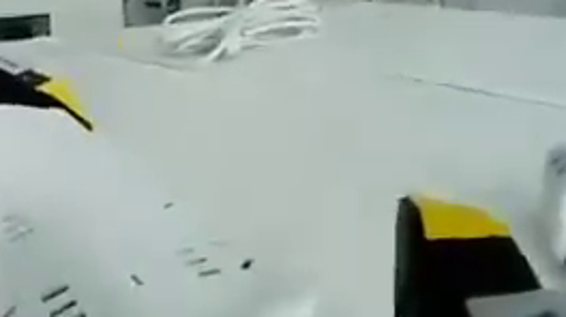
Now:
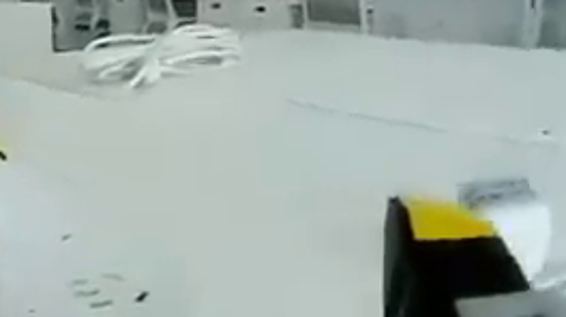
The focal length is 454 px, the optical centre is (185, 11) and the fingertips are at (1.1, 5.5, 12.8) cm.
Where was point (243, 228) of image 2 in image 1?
[336, 197]
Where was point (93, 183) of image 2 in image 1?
[183, 153]
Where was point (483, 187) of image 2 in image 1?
out of view
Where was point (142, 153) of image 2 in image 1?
[230, 123]
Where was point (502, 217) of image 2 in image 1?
out of view
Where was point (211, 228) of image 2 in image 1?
[305, 197]
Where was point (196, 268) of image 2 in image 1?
[290, 238]
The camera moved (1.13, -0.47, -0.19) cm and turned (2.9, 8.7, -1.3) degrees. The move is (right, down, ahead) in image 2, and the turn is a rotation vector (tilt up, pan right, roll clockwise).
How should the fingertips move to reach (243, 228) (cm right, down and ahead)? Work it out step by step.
Same point in image 1: (336, 197)
Lens distortion: too large to triangulate
Estimated depth ≈ 20.4 cm
Right of the camera ≈ 2.8 cm
Down from the camera ≈ 10.7 cm
Offset = (right, down, depth) - fingertips = (2.8, 10.7, 20.4) - (1.1, 5.5, 12.8) = (1.7, 5.2, 7.6) cm
Between the fingers? no
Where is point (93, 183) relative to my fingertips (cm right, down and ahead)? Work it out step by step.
Same point in image 1: (183, 153)
Lens distortion: too large to triangulate
Estimated depth ≈ 25.6 cm
Right of the camera ≈ -5.6 cm
Down from the camera ≈ 10.4 cm
Offset = (right, down, depth) - fingertips = (-5.6, 10.4, 25.6) - (1.1, 5.5, 12.8) = (-6.7, 4.9, 12.8) cm
Between the fingers? no
